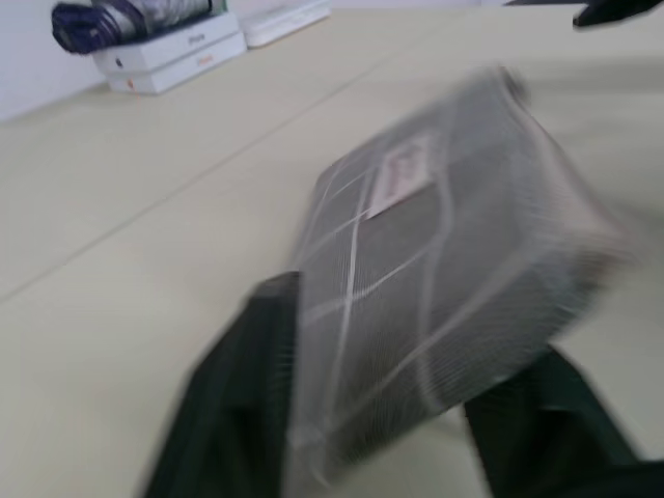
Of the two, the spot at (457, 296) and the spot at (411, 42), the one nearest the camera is the spot at (457, 296).
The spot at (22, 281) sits 23.6 cm from the camera.
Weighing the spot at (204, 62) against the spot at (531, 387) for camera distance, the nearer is the spot at (531, 387).
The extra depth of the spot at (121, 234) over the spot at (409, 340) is 17.8 cm.
